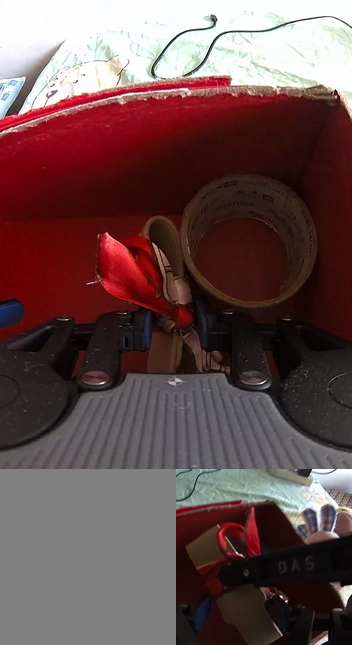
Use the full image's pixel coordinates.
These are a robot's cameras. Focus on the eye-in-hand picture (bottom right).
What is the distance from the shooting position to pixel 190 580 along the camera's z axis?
269 millimetres

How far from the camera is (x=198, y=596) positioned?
0.260 m

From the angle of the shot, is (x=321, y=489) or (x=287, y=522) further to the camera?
(x=321, y=489)

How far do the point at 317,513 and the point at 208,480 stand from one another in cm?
32.0

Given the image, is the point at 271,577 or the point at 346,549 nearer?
the point at 346,549

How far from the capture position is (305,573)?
7.4cm

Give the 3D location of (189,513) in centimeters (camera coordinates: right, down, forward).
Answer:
(-8.7, -5.2, 18.8)

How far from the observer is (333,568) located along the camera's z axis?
0.067 meters

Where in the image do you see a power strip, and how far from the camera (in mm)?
(289, 470), 555 mm

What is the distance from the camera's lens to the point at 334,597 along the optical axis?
0.636 ft

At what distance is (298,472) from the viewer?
0.551 m

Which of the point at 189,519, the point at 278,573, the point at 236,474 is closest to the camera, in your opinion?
the point at 278,573

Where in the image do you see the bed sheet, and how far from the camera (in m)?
(227, 479), 0.468 m

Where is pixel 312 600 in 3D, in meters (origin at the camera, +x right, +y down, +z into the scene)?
(0.067, 0.059, 0.229)

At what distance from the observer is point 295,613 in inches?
4.14

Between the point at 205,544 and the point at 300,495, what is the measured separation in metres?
0.466

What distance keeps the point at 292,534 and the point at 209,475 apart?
1.197 feet

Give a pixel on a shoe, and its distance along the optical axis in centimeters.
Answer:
(205, 547), 14.7 centimeters

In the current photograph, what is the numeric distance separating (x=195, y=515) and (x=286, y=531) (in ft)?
0.408

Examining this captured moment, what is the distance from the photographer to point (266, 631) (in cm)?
13.4
